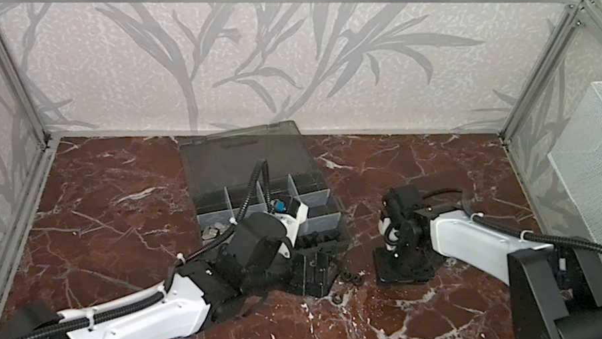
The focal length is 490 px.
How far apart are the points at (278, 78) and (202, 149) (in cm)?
25.8
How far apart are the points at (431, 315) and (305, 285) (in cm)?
35.1
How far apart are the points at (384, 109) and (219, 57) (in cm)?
43.6
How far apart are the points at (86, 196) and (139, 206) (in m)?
0.130
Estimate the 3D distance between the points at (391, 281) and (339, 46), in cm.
52.8
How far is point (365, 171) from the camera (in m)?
1.171
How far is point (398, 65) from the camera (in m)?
1.138
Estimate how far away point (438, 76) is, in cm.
116.6
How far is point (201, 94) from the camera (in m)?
1.193
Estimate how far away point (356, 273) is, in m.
0.989
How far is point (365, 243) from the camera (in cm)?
104.5
